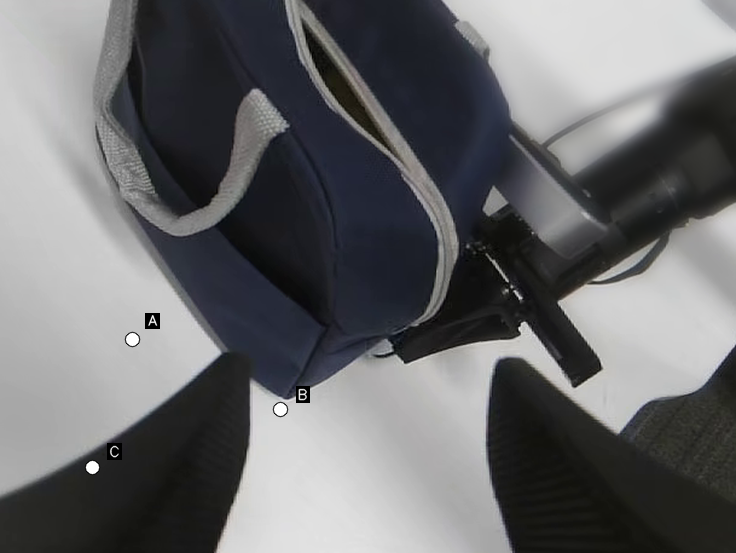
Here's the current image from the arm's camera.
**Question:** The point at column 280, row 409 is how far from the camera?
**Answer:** approx. 35.6 cm

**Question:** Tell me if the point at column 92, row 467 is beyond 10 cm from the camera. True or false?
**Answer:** false

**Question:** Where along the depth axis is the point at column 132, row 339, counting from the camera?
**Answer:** approx. 35.7 cm

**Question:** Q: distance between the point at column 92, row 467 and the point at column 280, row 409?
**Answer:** approx. 28.7 cm

